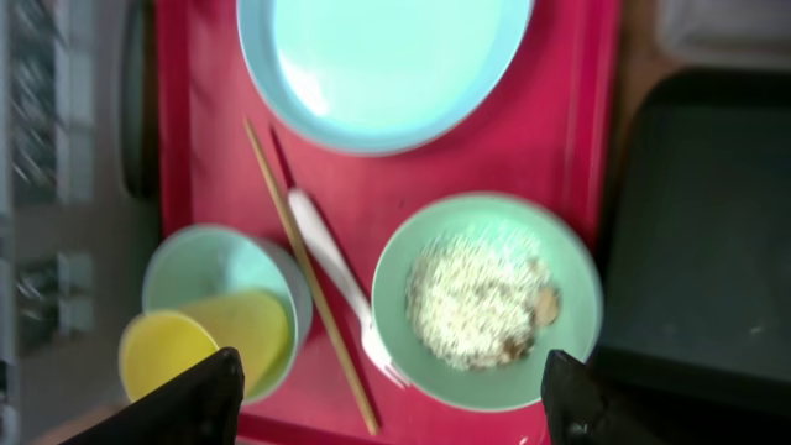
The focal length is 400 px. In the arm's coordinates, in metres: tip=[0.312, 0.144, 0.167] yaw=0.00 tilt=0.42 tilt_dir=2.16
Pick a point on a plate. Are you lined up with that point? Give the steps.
Plate: at (375, 72)
Spot straight below the gripper: (456, 254)
Gap right in the picture ~ -0.055 m
Gap up in the picture ~ 0.117 m
Picture right, in the arm's axes = (cos(yaw), sin(yaw)) = (cos(0.00), sin(0.00)) = (1.000, 0.000)
Picture up, in the arm's axes = (-sin(yaw), cos(yaw)) = (0.000, 1.000)
Move = gap right * picture right + gap up * picture up = -0.055 * (1.000, 0.000) + 0.117 * (0.000, 1.000) = (-0.055, 0.117) m
Goal = tip + move = (0.312, 0.144) + (-0.055, 0.117) = (0.257, 0.261) m
Distance to move = sqrt((-0.055)**2 + 0.117**2) = 0.129 m
Lined up (within 0.02 m)? 0.129 >= 0.02, so no
